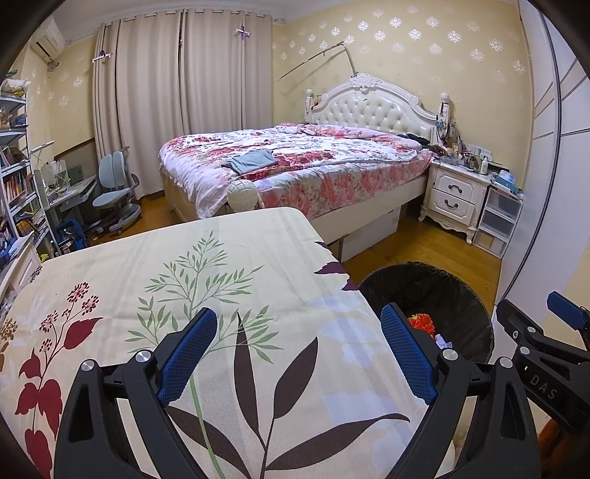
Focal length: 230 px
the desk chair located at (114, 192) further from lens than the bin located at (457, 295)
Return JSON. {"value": true}
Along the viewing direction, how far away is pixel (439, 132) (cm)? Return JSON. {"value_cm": 156.1}
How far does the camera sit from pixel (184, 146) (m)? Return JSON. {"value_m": 1.540}
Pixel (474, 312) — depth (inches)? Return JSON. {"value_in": 12.3}
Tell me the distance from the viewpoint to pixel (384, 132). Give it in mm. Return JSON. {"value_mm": 1964}
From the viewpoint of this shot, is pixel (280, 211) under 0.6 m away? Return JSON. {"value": true}
